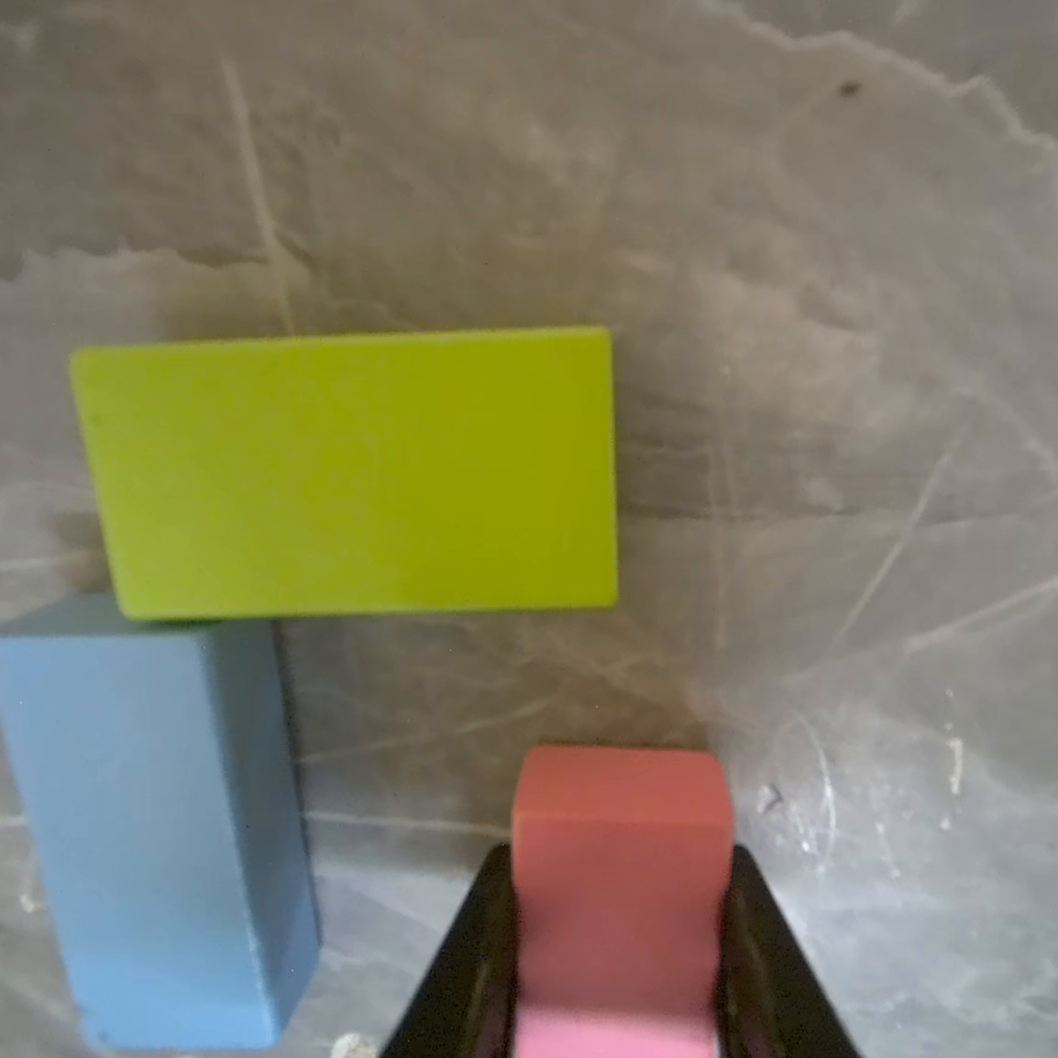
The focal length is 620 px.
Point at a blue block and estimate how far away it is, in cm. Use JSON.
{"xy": [149, 818], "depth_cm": 8.1}
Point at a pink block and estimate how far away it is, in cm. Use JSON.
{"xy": [622, 818], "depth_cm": 7.9}
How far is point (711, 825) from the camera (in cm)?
7.8
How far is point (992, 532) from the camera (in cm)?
8.6
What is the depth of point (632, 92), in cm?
7.5
